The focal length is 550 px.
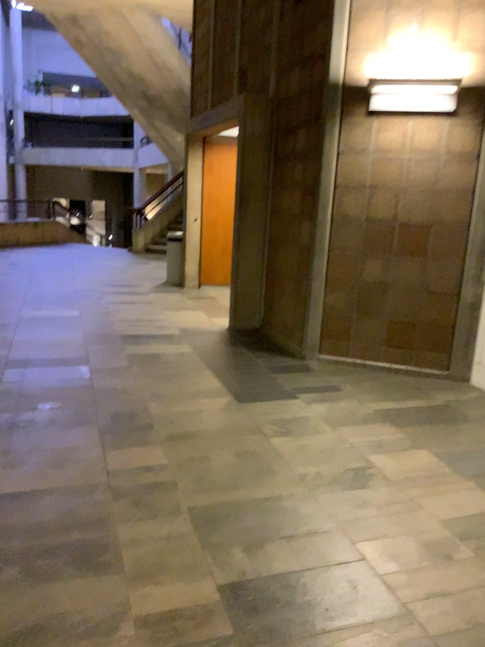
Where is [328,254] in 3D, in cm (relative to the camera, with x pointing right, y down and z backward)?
(70, -56, -452)

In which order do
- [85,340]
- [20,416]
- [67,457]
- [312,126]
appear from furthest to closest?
[85,340] > [312,126] > [20,416] > [67,457]

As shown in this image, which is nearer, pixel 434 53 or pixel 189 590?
pixel 189 590

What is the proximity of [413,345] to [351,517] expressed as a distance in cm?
234

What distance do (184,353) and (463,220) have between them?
8.09 feet

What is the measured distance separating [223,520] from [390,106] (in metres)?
3.26

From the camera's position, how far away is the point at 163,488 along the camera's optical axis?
2.59 meters

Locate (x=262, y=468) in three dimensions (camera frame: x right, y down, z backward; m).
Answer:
(0.10, 0.74, -2.85)

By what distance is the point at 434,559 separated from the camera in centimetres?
218

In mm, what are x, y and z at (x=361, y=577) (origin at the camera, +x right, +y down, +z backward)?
(441, 938, -2054)

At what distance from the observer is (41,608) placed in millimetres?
1821

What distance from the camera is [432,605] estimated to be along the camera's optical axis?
6.33ft

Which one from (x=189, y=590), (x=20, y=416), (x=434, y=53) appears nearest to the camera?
(x=189, y=590)

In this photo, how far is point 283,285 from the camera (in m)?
4.99

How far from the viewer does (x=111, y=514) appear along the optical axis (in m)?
2.36

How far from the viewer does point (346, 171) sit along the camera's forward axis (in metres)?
4.36

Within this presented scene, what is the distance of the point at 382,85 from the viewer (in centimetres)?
414

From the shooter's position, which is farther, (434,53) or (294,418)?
(434,53)

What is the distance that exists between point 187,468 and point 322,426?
3.26 ft

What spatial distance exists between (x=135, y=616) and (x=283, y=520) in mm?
797

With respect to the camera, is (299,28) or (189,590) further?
(299,28)

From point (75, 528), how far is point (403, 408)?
7.79 ft

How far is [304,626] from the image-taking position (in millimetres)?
1812
